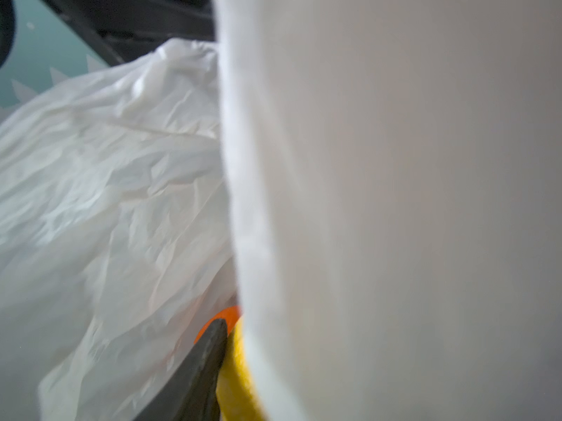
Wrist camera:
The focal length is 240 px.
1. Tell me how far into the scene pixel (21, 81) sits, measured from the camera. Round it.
42 centimetres
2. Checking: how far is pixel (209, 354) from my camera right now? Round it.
8 centimetres
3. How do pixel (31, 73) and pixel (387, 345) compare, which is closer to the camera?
pixel (387, 345)
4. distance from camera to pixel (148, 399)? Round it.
17 centimetres
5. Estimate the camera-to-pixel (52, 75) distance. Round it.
42 centimetres
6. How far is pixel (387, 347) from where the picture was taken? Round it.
12 centimetres
